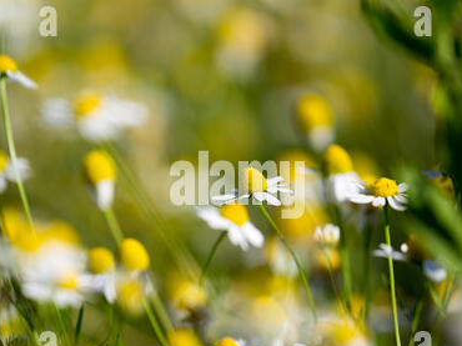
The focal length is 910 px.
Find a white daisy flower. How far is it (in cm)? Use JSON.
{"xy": [95, 115], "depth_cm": 18.9}
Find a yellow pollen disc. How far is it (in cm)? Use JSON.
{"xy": [314, 113], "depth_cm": 18.8}
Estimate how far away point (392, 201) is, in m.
0.156
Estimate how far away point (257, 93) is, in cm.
24.4
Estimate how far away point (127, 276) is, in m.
0.164
